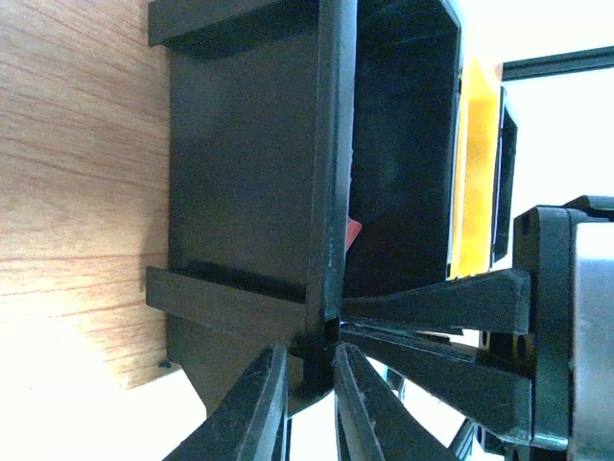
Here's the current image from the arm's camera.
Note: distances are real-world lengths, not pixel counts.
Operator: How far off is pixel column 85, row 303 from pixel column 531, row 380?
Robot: 0.138 metres
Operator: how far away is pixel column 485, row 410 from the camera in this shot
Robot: 0.111 metres
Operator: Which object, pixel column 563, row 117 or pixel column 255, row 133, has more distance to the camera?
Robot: pixel column 563, row 117
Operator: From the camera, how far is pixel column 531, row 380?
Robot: 0.106 metres
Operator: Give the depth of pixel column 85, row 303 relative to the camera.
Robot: 0.121 metres
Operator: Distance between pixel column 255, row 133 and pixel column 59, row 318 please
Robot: 0.083 metres
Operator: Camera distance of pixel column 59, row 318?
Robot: 0.115 metres
